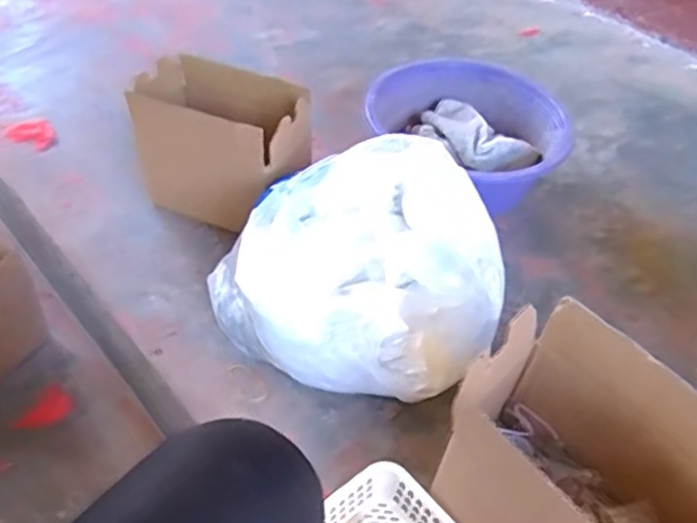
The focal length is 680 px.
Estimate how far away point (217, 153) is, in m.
0.812
